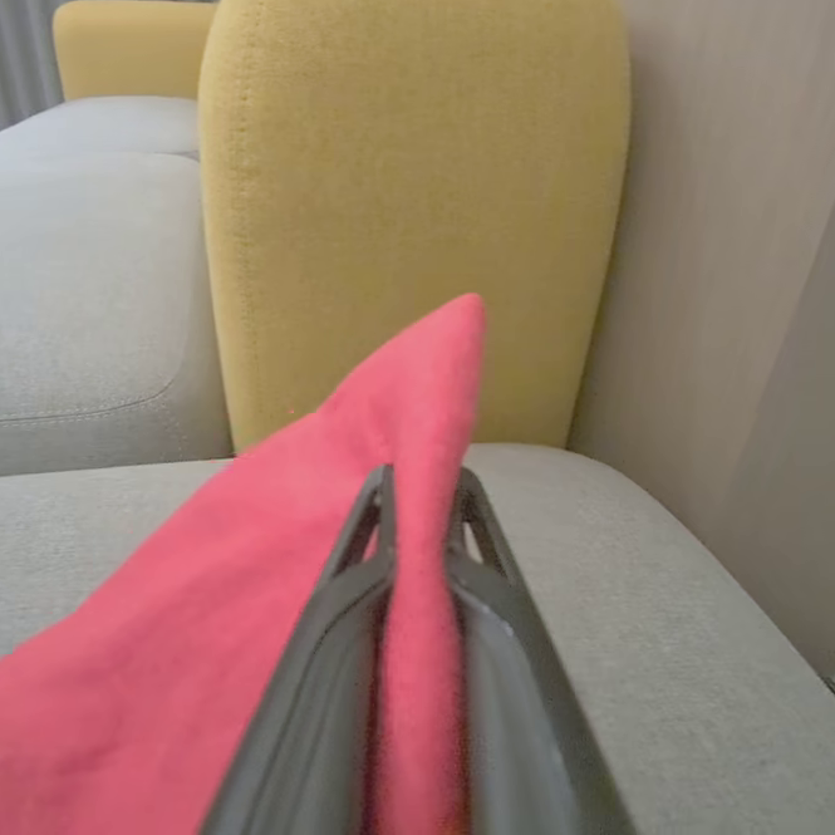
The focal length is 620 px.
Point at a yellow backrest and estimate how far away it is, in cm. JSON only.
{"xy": [417, 96], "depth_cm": 39.1}
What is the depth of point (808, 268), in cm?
34.2
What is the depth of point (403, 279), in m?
0.45
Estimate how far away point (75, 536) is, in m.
0.32
